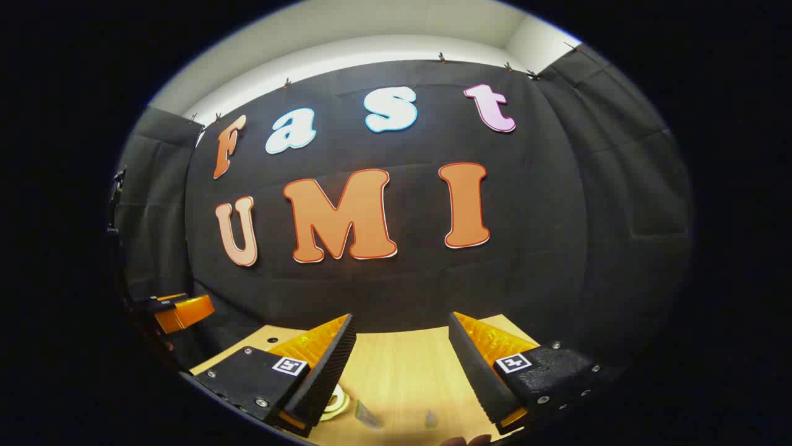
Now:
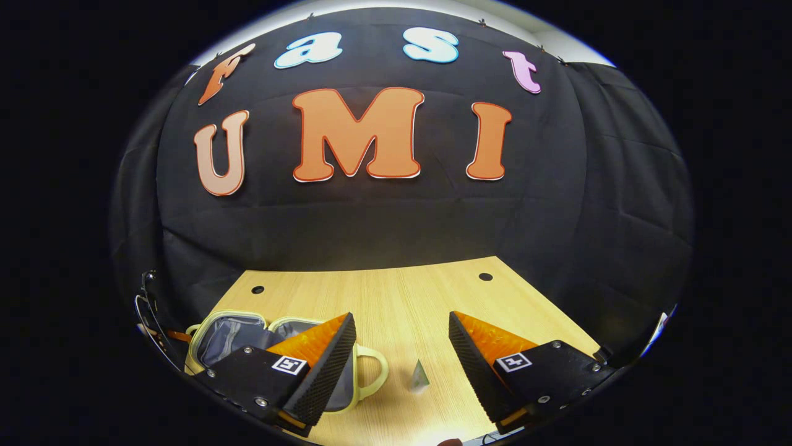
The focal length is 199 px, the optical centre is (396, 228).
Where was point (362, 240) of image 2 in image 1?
[357, 310]
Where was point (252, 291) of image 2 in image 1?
[268, 340]
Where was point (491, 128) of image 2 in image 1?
[464, 191]
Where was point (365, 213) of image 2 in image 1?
[356, 288]
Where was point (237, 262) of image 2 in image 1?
[258, 318]
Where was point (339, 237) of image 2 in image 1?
[337, 307]
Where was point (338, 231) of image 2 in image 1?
[336, 302]
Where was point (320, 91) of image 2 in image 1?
[302, 182]
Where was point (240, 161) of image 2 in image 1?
[252, 240]
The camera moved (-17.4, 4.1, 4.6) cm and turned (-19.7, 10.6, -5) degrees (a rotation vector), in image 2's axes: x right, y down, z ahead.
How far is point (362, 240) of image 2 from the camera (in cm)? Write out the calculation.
Same point in image 1: (357, 310)
Lens distortion: too large to triangulate
Depth ≈ 64.5 cm
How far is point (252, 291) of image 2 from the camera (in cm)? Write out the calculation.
Same point in image 1: (268, 340)
Lens distortion: too large to triangulate
Depth ≈ 53.3 cm
